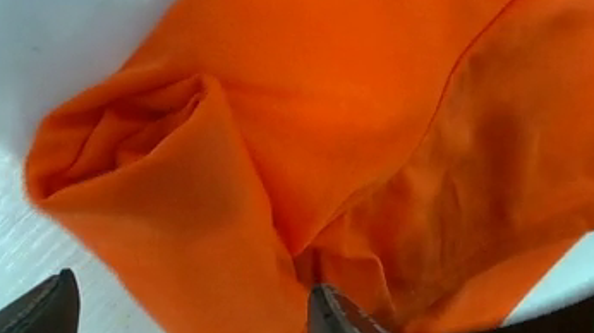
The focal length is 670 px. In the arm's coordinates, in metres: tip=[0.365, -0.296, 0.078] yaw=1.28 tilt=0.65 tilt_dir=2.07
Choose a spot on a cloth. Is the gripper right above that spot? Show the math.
Cloth: at (445, 52)
Going straight down, the gripper lands at: (135, 231)
Error right in the image ≈ 0.119 m
Error up in the image ≈ 0.035 m
Image right, in the arm's axes = (cos(yaw), sin(yaw)) = (cos(1.28), sin(1.28)) = (0.287, 0.958)
Image up, in the arm's axes = (-sin(yaw), cos(yaw)) = (-0.958, 0.287)
Move = error right × image right + error up × image up = 0.119 × (0.287, 0.958) + 0.035 × (-0.958, 0.287) = (0.001, 0.124) m
Target = tip + move = (0.365, -0.296) + (0.001, 0.124) = (0.366, -0.172) m
Length of the move = √(0.001² + 0.124²) = 0.124 m
Lined up (within 0.02 m)? 0.124 ≥ 0.02, so no
